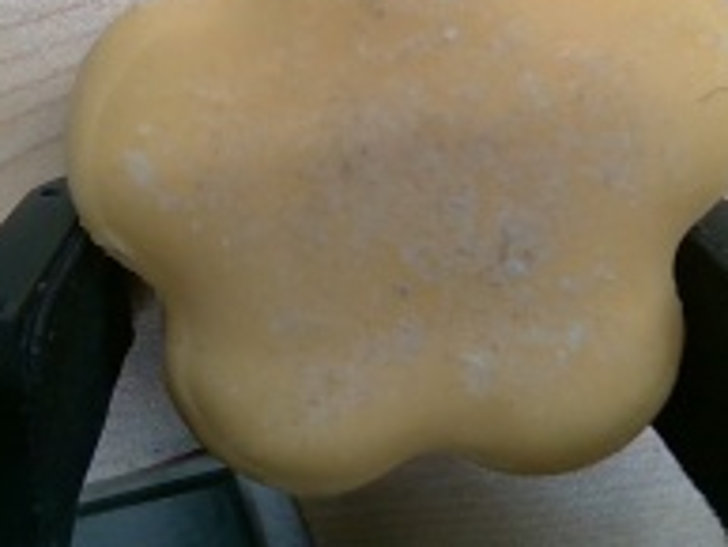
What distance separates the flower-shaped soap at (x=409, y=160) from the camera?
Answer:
About 2.4 in.
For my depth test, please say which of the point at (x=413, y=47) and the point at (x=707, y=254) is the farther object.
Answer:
The point at (x=707, y=254).
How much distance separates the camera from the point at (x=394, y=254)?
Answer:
About 2.5 in.
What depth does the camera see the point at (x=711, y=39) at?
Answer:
About 2.5 in.
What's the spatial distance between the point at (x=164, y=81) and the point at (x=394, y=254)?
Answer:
About 0.9 in.
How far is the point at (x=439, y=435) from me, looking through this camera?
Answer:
About 2.7 in.
